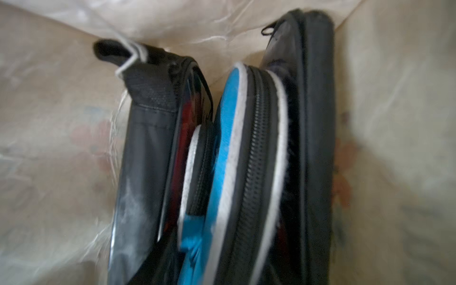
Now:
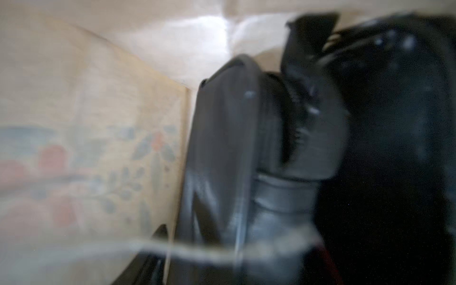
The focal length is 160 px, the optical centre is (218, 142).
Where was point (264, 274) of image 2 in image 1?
on the gripper
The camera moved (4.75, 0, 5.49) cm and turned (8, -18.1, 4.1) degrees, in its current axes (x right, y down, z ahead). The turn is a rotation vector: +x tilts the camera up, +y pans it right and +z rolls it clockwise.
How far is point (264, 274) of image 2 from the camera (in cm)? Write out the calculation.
Match in image 1: it moves with the camera, so can't triangulate
Depth by eye ≈ 6.3 cm
